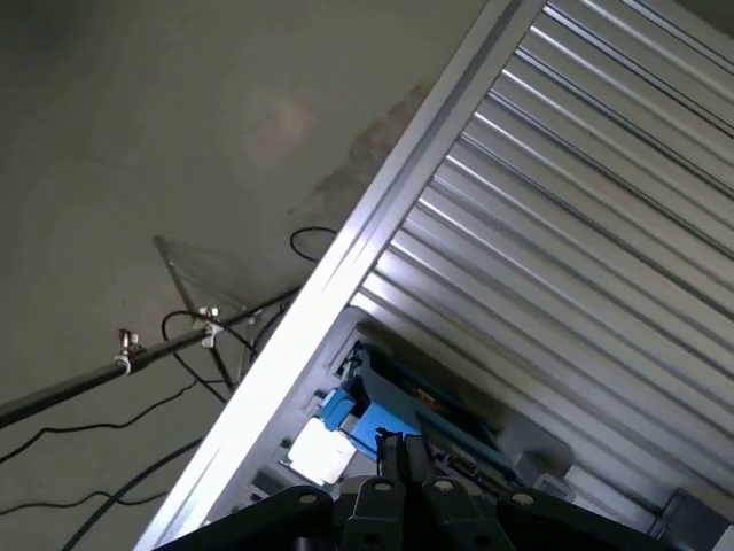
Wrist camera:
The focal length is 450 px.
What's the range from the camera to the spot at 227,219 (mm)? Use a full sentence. From the viewpoint of this photo, the spot at 227,219 is 1192 mm away.
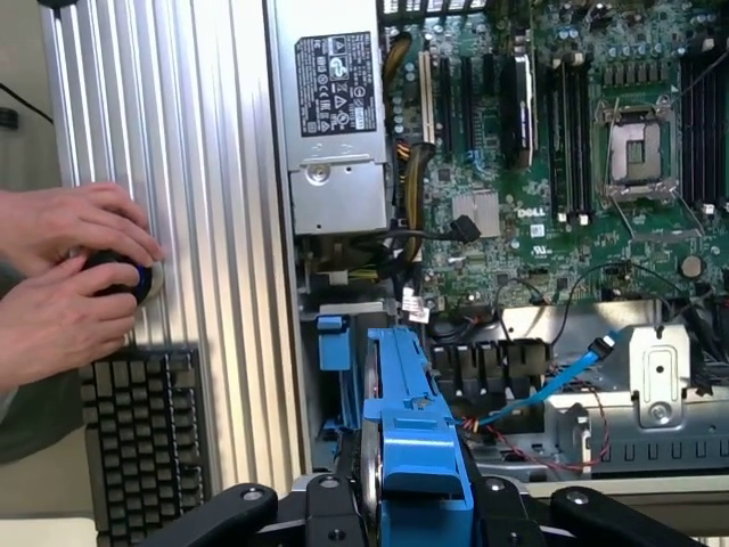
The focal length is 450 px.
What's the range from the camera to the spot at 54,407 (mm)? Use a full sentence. From the viewpoint of this photo, the spot at 54,407 is 686 mm away.
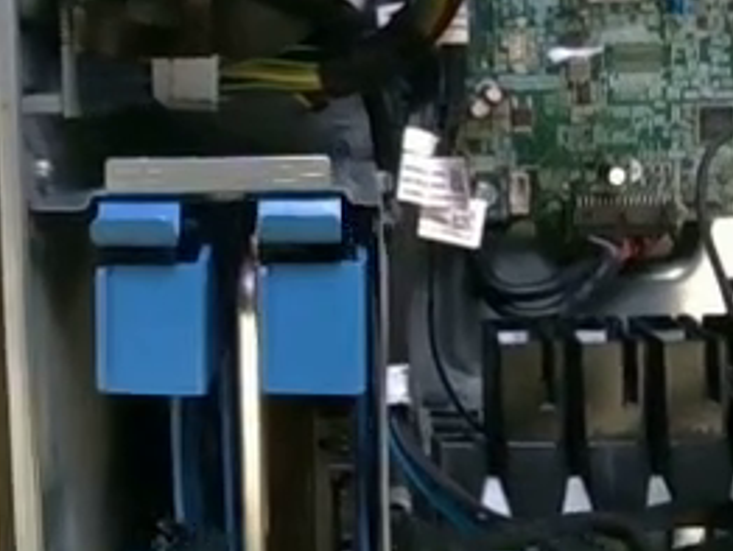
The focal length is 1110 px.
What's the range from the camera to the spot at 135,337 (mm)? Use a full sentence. From the viewpoint of this photo, the spot at 135,337 is 220 mm away.
